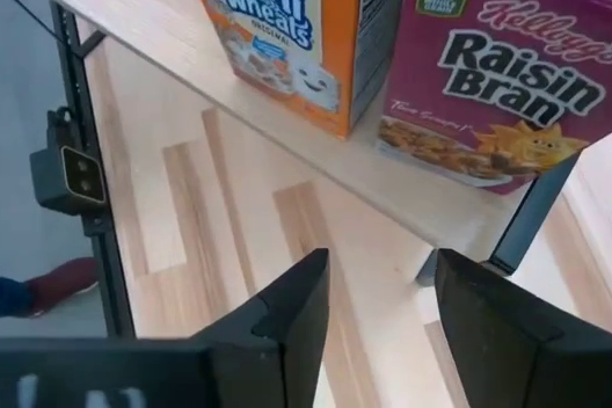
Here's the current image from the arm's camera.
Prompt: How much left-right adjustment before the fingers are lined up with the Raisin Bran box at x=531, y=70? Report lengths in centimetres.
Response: 3.9 centimetres to the right

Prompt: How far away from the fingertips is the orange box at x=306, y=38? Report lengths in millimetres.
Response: About 83 millimetres

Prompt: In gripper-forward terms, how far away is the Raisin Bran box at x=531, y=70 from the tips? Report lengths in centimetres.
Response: About 1.3 centimetres

